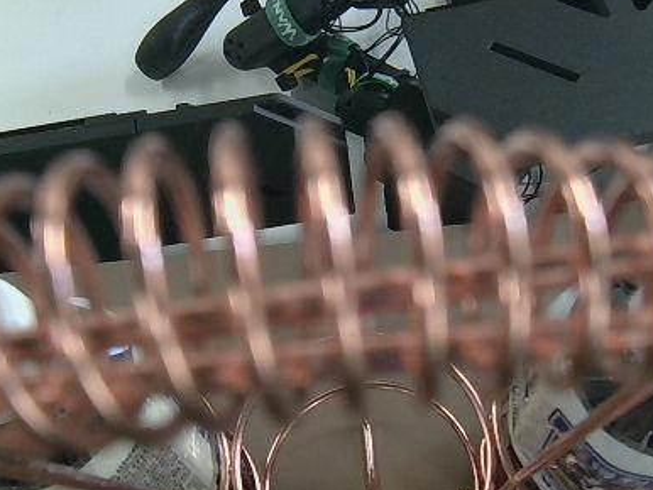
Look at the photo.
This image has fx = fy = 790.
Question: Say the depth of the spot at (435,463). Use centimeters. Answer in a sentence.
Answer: Relative to the camera, the spot at (435,463) sits at a depth of 38 centimeters.

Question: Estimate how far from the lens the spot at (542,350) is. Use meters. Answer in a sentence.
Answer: The camera is separated from the spot at (542,350) by 0.12 meters.

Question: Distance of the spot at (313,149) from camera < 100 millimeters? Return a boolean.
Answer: false

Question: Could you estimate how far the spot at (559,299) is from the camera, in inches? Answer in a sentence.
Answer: The spot at (559,299) appears at a camera distance of 7 inches.

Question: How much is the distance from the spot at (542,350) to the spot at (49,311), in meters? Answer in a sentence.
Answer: The segment joining the spot at (542,350) and the spot at (49,311) has a length of 0.08 meters.

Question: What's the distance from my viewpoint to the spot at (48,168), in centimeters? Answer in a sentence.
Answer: The spot at (48,168) sits 45 centimeters from the camera.

